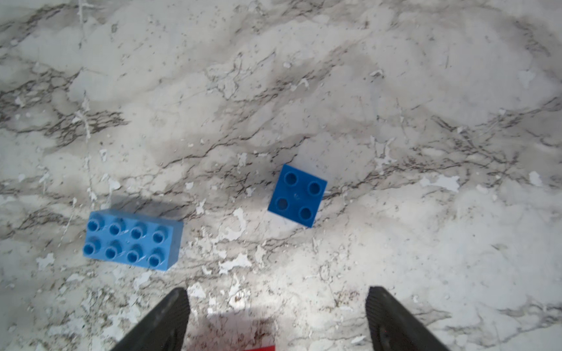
Give me the range from the camera to the spot at (55,136). -> The camera is separated from the spot at (55,136) by 17.6cm.
How far back from the lens is the spot at (98,113)? -> The camera depth at the spot at (98,113) is 17.8cm.
Can you tell how far the spot at (250,69) is from the camera? -> From the viewpoint of this photo, the spot at (250,69) is 18.4cm away.
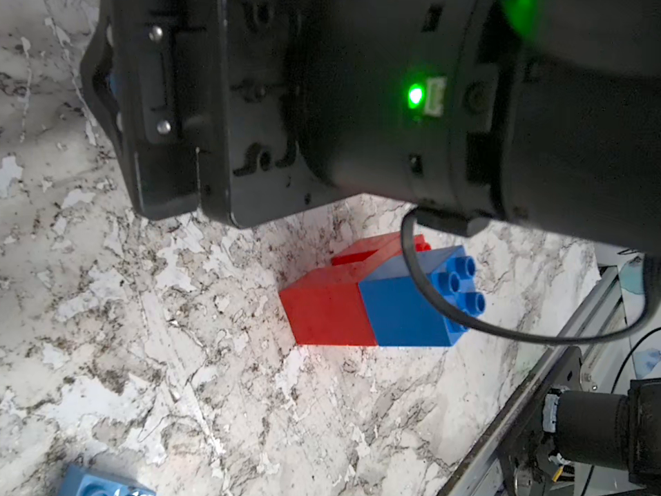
Give me the range from the camera to the spot at (175,48). -> The camera is separated from the spot at (175,48) by 11.3cm.
How far back from the lens is the spot at (65,131)? -> The camera depth at the spot at (65,131) is 18.3cm.
Can you tell how far the spot at (275,304) is from the camera? -> From the viewpoint of this photo, the spot at (275,304) is 25.6cm away.
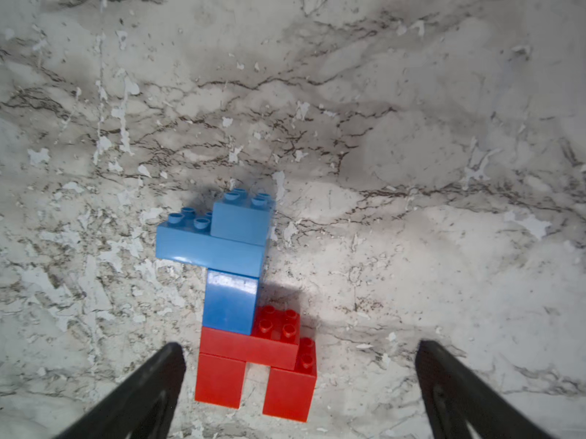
Give me the range from the camera to the spot at (453,187). -> The camera is separated from the spot at (453,187) by 16.1cm.
How far back from the lens is the spot at (204,359)? -> The camera depth at the spot at (204,359) is 16.2cm.
Can you tell how far the spot at (574,43) is from the camera? -> From the viewpoint of this photo, the spot at (574,43) is 13.9cm away.
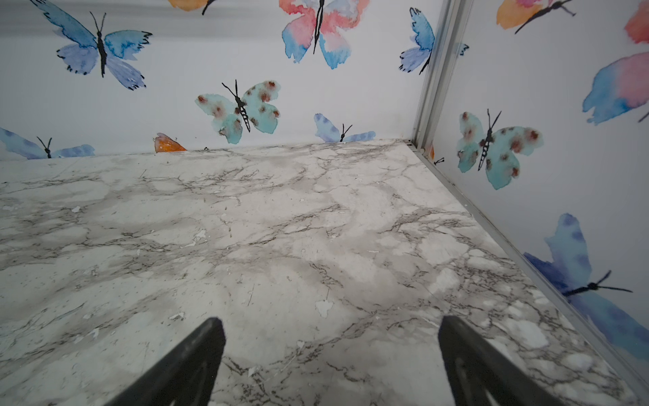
Give me the range from the camera to the spot at (118,279). -> The camera is separated from the spot at (118,279) by 22.0cm.
How far back from the lens is the spot at (505,343)? -> The camera depth at the spot at (505,343) is 18.5cm.
Can you tell how far the spot at (155,34) is from the camera? -> From the viewpoint of this photo, the spot at (155,34) is 34.7cm away.
